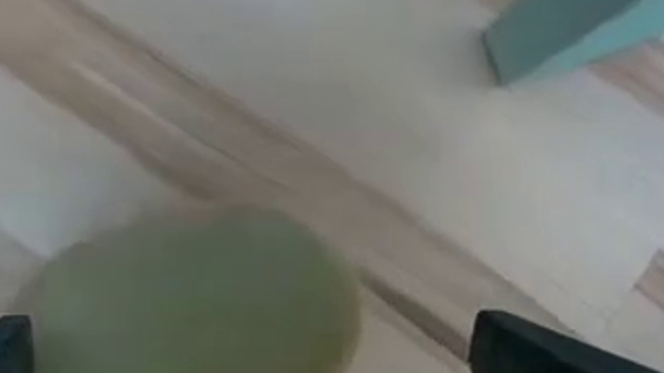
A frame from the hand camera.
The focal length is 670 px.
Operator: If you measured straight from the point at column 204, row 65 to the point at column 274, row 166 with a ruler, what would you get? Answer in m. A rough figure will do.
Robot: 0.03
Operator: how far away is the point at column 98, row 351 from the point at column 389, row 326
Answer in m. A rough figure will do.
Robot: 0.07
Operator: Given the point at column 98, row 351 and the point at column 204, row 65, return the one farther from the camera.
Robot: point at column 204, row 65
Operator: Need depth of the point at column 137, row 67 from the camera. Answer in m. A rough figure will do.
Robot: 0.16
